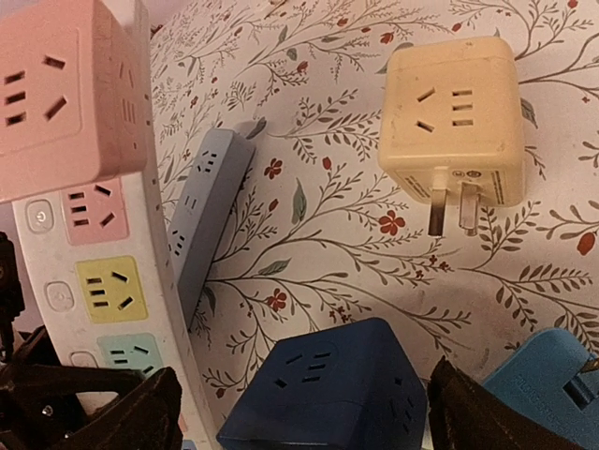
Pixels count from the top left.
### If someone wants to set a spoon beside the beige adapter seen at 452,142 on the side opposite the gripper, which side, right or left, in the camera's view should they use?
right

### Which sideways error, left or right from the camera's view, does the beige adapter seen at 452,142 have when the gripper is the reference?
right

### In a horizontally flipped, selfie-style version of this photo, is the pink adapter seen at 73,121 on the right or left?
right

